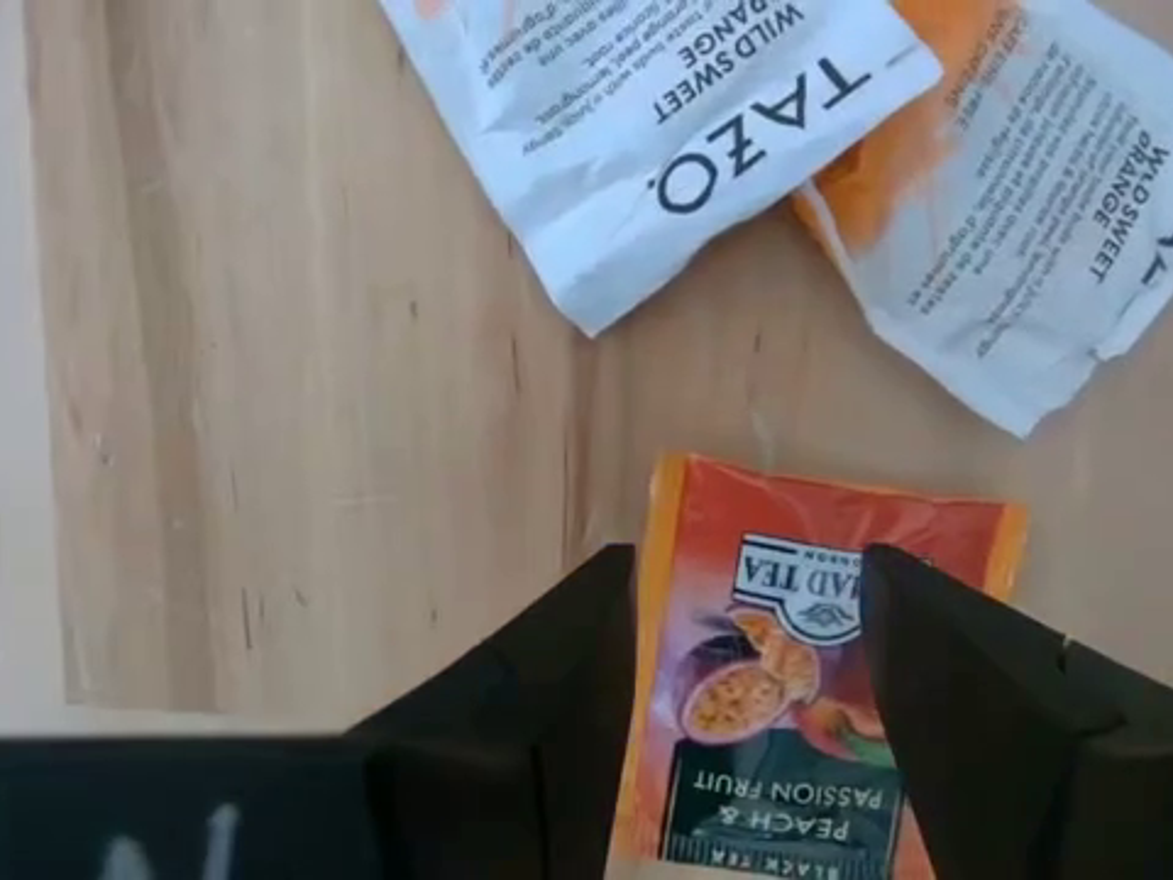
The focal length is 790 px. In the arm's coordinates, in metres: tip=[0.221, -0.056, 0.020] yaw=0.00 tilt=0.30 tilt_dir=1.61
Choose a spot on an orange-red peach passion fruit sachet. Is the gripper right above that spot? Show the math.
Orange-red peach passion fruit sachet: at (805, 697)
Going straight down, the gripper lands at: (742, 550)
Error right in the image: about 0.011 m
Error up in the image: about -0.027 m
Image right, in the arm's axes = (cos(yaw), sin(yaw)) = (cos(0.00), sin(0.00)) = (1.000, 0.000)
Image up, in the arm's axes = (-sin(yaw), cos(yaw)) = (0.000, 1.000)
Move = error right * image right + error up * image up = 0.011 * (1.000, 0.000) + (-0.027) * (0.000, 1.000) = (0.011, -0.027) m
New position = tip + move = (0.221, -0.056) + (0.011, -0.027) = (0.232, -0.083) m
Length of the move = sqrt(0.011^2 + (-0.027)^2) = 0.029 m
Lined up (within 0.02 m)? 0.029 >= 0.02, so no
